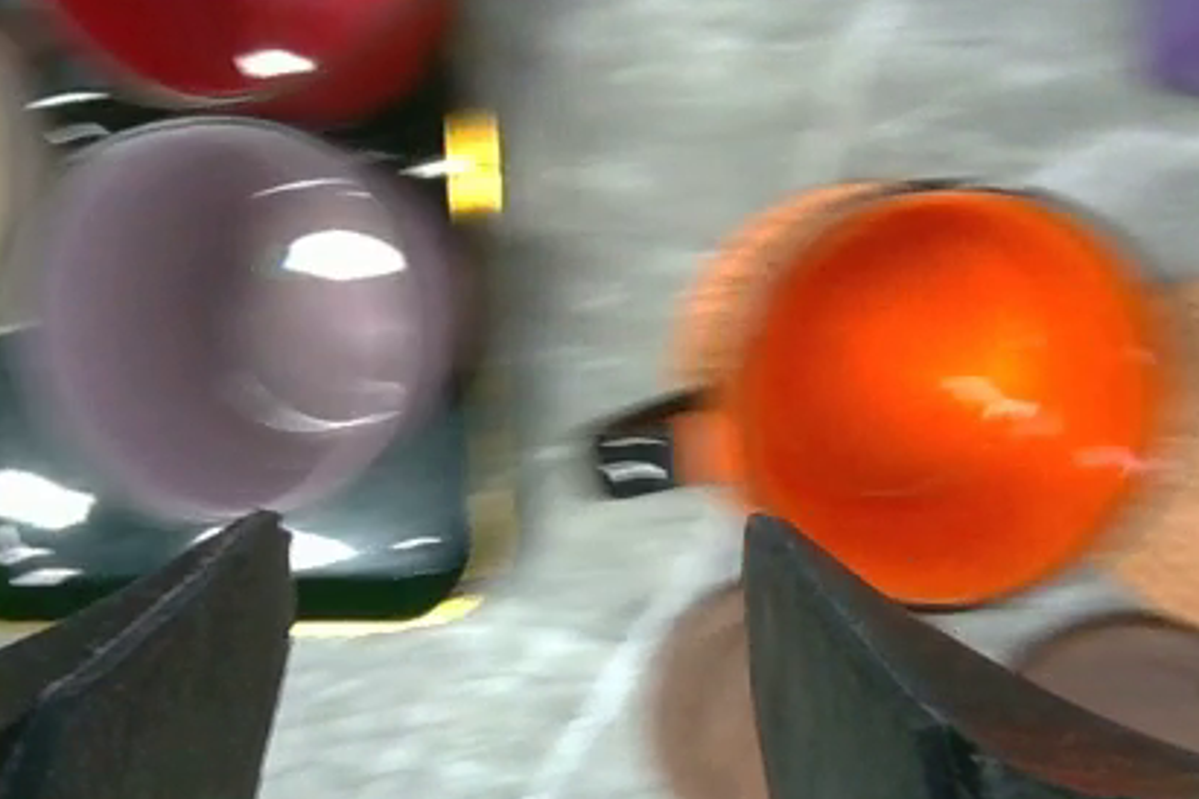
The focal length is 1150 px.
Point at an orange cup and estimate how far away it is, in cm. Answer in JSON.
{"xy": [946, 392], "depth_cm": 30.5}
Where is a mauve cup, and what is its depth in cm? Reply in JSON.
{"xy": [246, 328], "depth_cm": 33.2}
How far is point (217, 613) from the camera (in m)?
0.12
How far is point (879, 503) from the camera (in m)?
0.30
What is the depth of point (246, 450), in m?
0.29
